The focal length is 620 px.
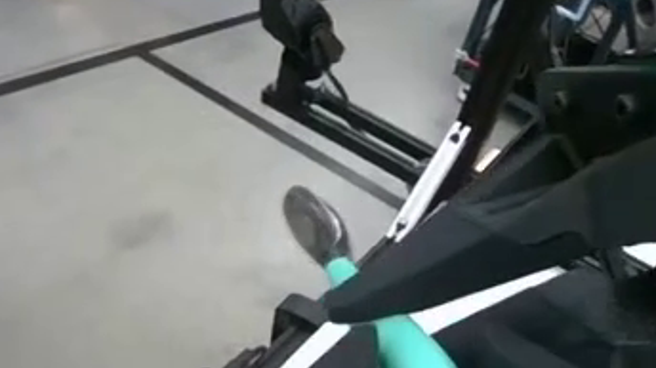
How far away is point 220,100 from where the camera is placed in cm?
244.3

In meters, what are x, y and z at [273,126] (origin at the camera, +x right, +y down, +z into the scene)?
(-0.200, -0.210, 2.372)

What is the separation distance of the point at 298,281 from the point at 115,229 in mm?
531

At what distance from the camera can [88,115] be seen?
2.175 meters

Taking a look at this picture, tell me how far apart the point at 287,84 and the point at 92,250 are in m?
1.077

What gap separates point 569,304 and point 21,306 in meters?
1.578

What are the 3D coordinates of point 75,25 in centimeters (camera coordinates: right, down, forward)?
(-103.5, -64.3, 266.3)

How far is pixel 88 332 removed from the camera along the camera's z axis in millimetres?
1461

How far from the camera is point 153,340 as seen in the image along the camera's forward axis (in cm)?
148.1

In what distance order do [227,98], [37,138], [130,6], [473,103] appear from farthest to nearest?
[130,6], [227,98], [37,138], [473,103]

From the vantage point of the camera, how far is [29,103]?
7.053 ft

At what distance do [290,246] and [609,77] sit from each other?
174.7 centimetres

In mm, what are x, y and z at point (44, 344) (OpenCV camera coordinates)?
(-646, 368, 1415)

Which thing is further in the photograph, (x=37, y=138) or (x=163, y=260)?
(x=37, y=138)

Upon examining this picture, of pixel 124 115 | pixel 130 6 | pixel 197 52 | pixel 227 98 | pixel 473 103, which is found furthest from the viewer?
pixel 130 6

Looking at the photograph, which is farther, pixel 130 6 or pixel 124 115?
pixel 130 6

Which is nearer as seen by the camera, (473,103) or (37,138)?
(473,103)

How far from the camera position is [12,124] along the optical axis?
204.2cm

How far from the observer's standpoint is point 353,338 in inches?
3.77

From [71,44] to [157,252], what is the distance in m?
1.210

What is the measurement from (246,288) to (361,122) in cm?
96.4

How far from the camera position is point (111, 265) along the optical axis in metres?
1.646

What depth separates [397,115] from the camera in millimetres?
2666
